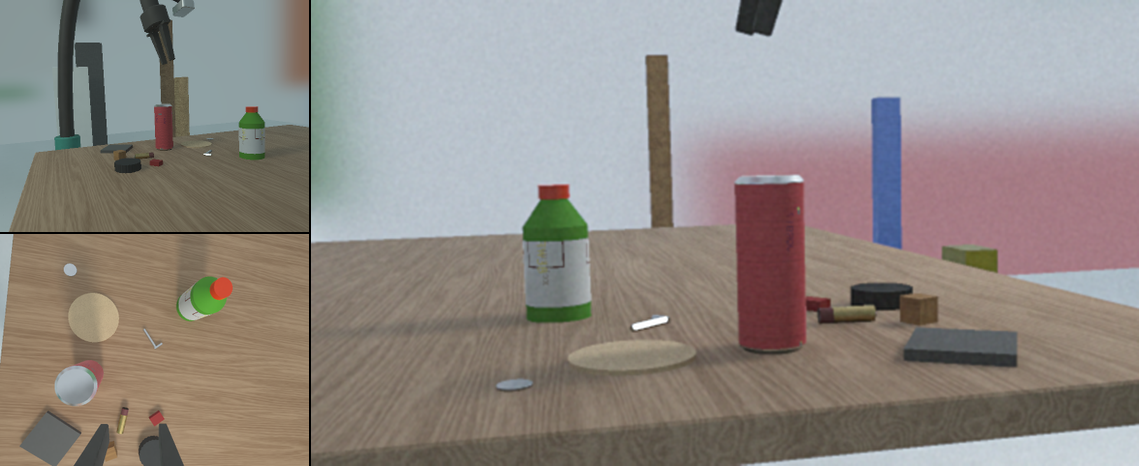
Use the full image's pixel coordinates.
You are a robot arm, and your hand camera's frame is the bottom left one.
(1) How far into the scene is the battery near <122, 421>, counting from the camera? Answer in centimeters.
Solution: It's about 36.6 cm away.
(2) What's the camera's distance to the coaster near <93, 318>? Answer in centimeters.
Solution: Depth: 36.5 cm.
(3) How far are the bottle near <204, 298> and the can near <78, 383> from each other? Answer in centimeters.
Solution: Close to 22.6 cm.
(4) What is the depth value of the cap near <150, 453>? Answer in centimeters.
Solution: Approximately 37.4 cm.
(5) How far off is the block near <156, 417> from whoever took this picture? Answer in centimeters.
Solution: 38.4 cm.
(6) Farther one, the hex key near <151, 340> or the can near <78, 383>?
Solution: Looks like the hex key.
